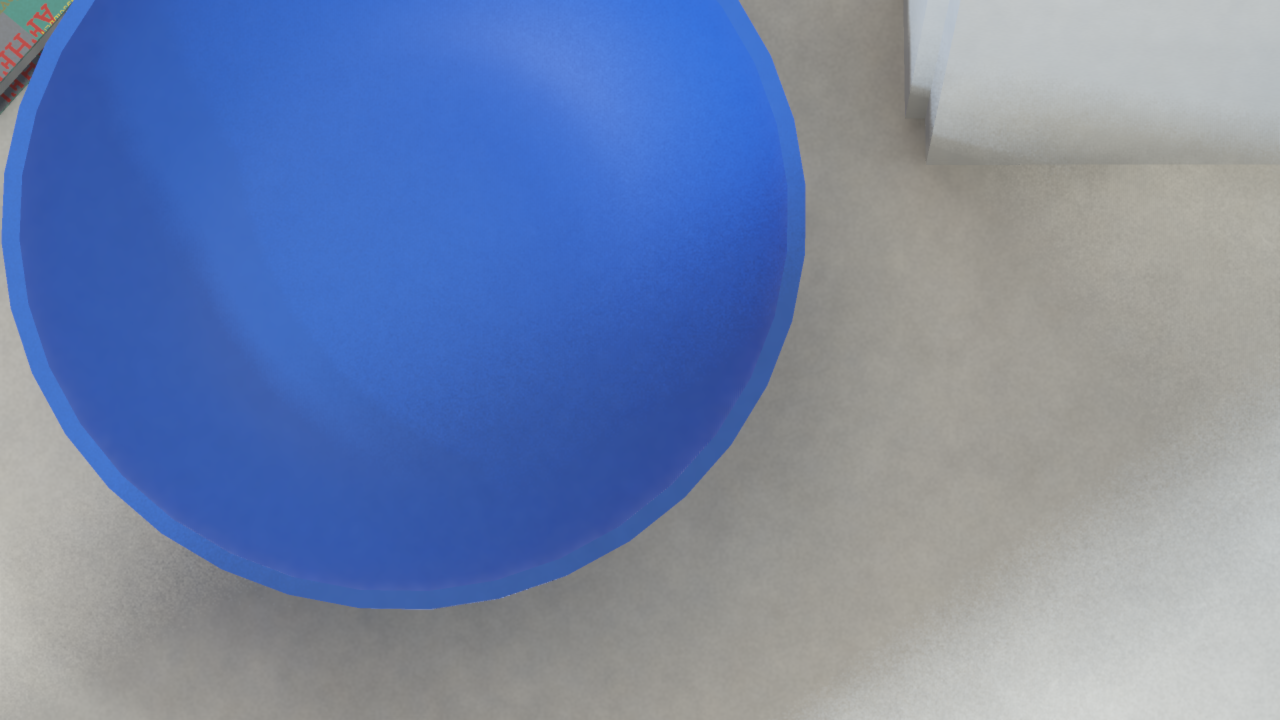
**Estimate how far from the lens the surface at (1106, 579) is. Measure in millimetres. Leave out the unit.**
950

**Work out how far the bowl @ (403, 275) is from the camera's viewpoint. Measure in millimetres. Leave out the unit.**
957

**If I'm looking through this camera, how far away is the surface at (503, 90), in millimetres? Leave out the unit.**
964

**the depth at the surface at (188, 63), in millimetres? Leave out the unit.**
954

**Distance from the surface at (1106, 579) to the bowl @ (403, 275), in millimetres? Leave out the unit.**
131

